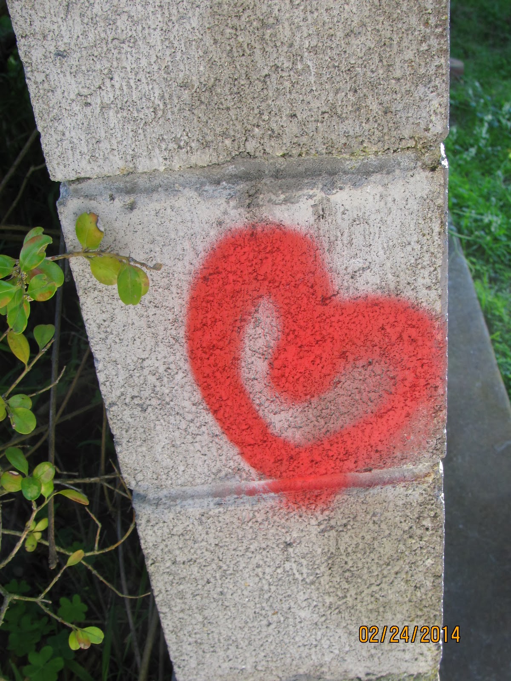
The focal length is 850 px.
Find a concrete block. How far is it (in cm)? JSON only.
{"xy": [356, 265], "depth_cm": 46.5}
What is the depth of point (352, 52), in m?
0.426
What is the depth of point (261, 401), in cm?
49.1
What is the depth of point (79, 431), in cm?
71.8
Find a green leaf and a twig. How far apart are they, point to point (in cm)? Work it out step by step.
Green leaf: pixel (17, 313), depth ≈ 43.4 cm
Twig: pixel (53, 423), depth ≈ 56.0 cm
Difference in the image plane ≈ 7.0 cm
Depth difference = 56.0 - 43.4 = 12.6 cm
Distance = √(difference in the image plane² + depth difference²) = √(7.0² + 12.6²) = 14.4 cm
